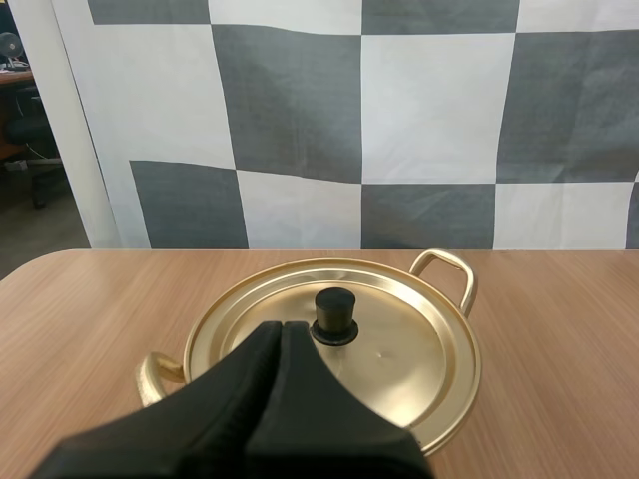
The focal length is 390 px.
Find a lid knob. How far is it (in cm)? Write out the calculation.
Position in the image: (333, 328)
Endpoints: (334, 287), (334, 345)
Size in pixels = 345 - 287 = 58 px
True size: about 3.3 cm
Depth = focal length * true size / size in pixels = 390 * 3.3 / 58 = 22.2 cm
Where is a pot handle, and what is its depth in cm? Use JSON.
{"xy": [158, 366], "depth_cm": 19.2}
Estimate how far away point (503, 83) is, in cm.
40.9
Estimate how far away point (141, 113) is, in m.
0.469
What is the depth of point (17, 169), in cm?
300.0
